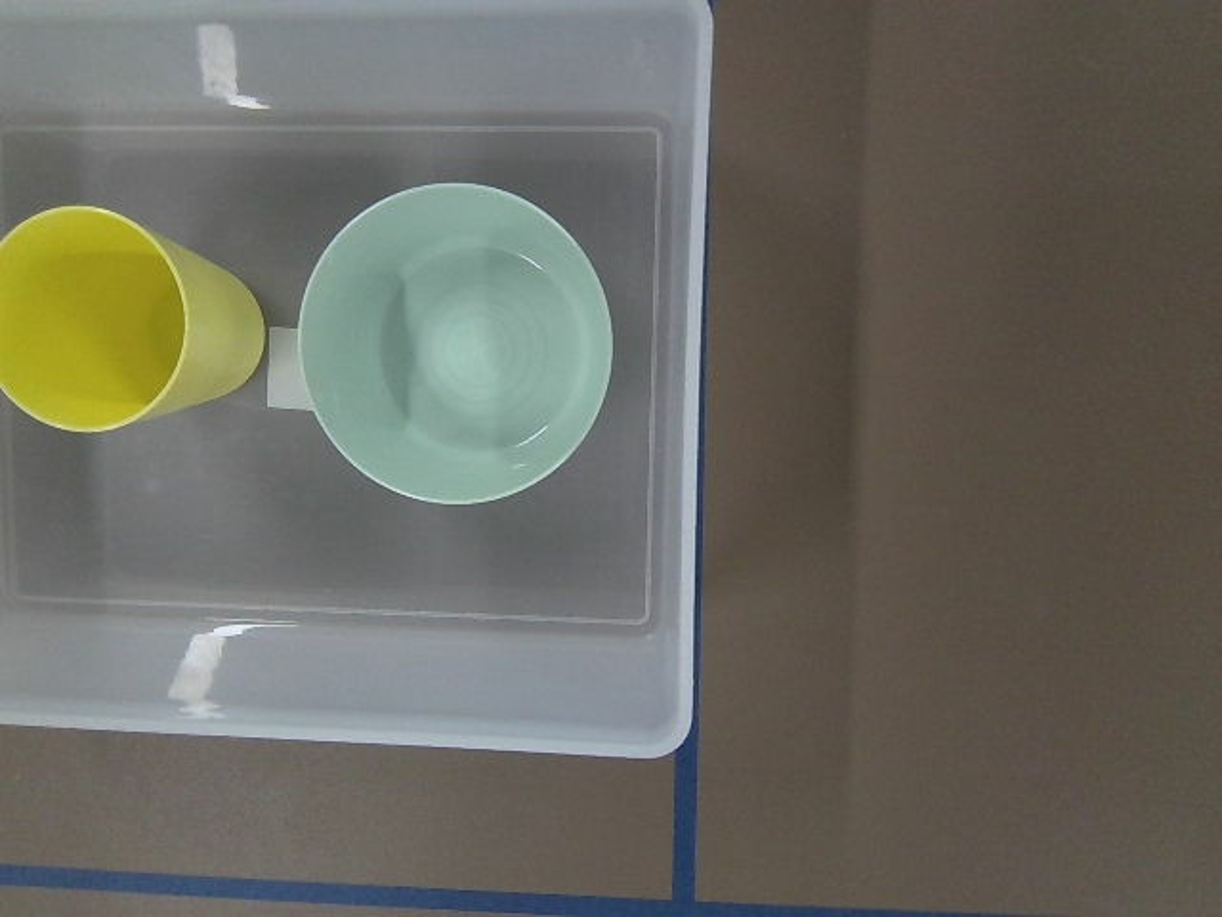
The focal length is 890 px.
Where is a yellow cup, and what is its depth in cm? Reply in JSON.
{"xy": [105, 316], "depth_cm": 35.9}
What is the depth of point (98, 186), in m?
0.386
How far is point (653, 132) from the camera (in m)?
0.369
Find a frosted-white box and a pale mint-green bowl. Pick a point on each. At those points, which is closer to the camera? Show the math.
Frosted-white box: at (686, 480), depth ≈ 28.3 cm
Pale mint-green bowl: at (459, 344), depth ≈ 38.2 cm
Depths: 28.3 < 38.2
Closer to the camera: frosted-white box
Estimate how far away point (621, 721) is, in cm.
30.2
